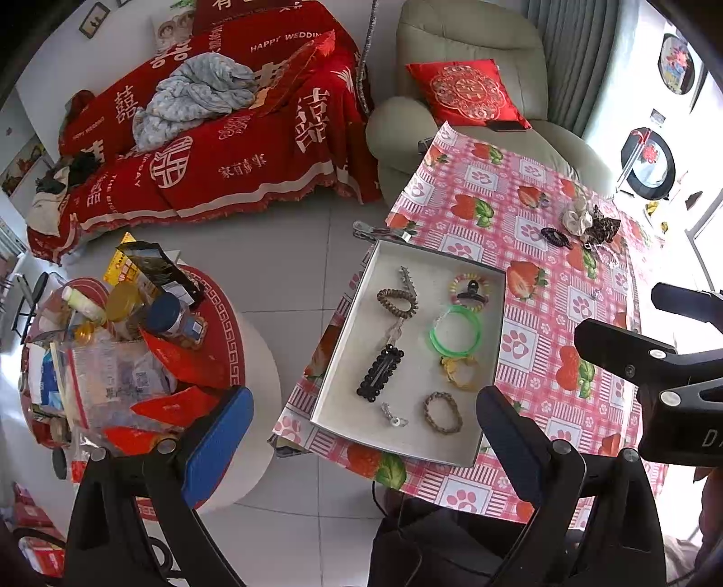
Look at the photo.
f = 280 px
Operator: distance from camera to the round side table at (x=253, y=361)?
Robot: From the viewpoint of this photo, the round side table at (x=253, y=361) is 64.4 cm away.
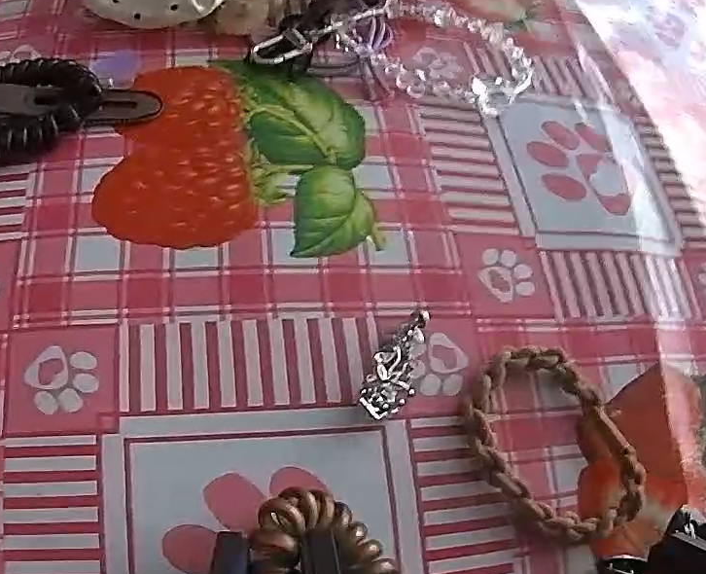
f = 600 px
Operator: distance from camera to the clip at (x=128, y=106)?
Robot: From the viewpoint of this photo, the clip at (x=128, y=106) is 17.9 cm away.
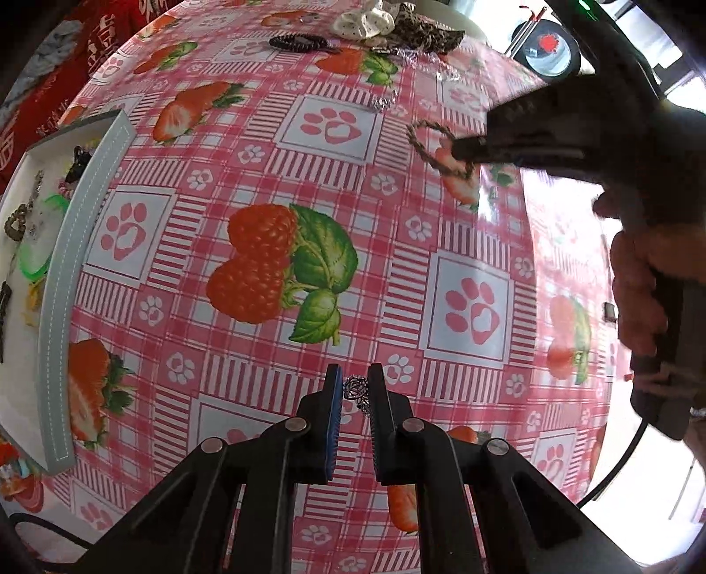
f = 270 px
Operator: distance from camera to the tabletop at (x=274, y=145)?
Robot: From the viewpoint of this photo, the tabletop at (x=274, y=145) is 17.0 cm away.
